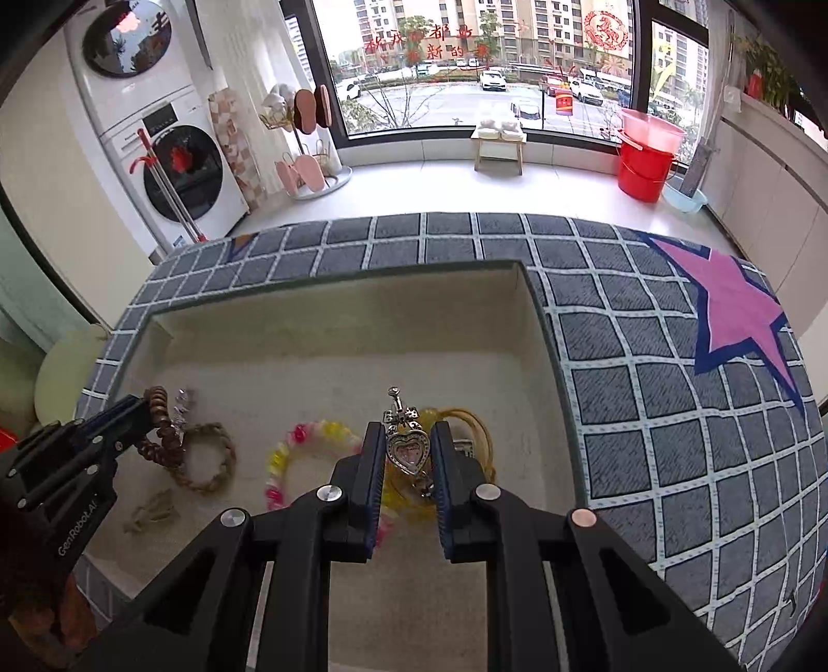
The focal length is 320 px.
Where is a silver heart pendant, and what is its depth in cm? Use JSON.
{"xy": [407, 451], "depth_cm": 12.1}
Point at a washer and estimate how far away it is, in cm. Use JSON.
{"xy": [179, 127], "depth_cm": 88.8}
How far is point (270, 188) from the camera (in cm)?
156.3
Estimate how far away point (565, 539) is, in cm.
5.8
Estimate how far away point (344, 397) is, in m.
0.169
